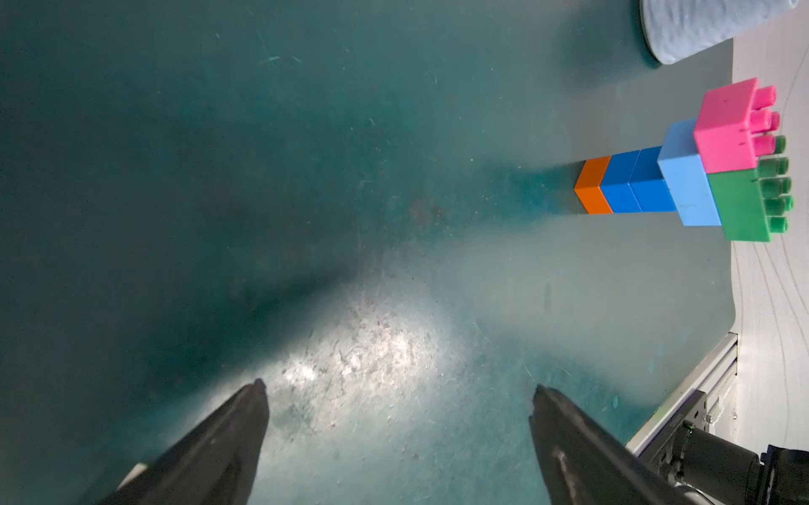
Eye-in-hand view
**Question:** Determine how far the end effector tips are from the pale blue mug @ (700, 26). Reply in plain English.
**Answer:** I estimate 15.1 in.

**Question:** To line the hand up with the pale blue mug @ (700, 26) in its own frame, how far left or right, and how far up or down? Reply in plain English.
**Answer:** Go 10.4 in right and 5.4 in up.

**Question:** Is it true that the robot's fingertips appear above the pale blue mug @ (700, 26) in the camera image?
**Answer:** No.

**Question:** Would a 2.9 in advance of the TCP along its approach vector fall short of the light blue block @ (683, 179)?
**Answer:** yes

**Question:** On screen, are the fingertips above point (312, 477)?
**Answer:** Yes.

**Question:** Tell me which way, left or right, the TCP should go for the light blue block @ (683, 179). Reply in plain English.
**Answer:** That's right.

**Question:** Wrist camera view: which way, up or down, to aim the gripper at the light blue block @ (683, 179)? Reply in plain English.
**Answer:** The gripper should go up.

